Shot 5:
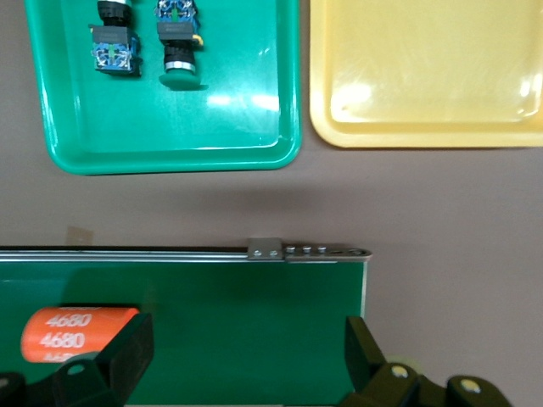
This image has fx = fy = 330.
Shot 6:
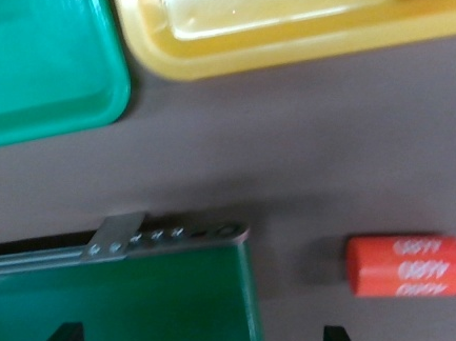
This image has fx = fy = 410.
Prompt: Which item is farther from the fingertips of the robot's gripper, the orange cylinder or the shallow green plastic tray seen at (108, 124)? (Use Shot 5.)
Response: the shallow green plastic tray

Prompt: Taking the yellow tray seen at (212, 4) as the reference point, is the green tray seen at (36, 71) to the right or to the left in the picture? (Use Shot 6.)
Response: left

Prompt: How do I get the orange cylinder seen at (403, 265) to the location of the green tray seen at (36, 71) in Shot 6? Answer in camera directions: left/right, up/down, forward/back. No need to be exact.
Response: 270 mm to the left, 143 mm up, 10 mm back

